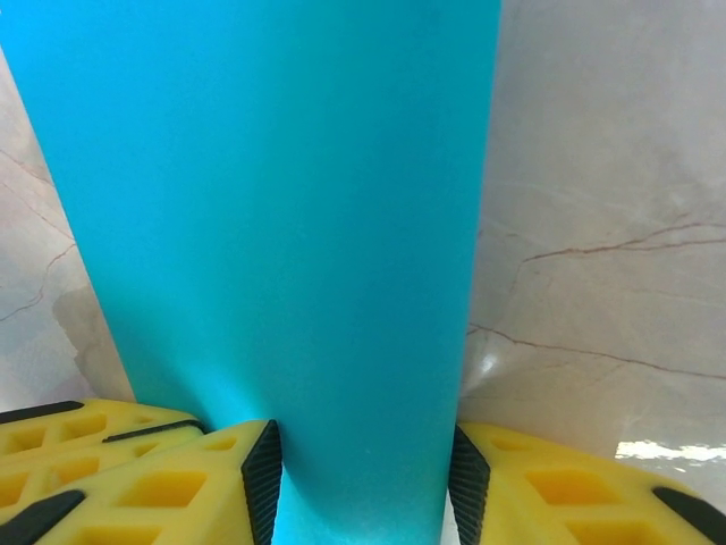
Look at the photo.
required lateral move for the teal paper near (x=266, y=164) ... left
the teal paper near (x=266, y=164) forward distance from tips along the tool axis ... 0.007 m
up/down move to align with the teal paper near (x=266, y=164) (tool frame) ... 0.056 m up
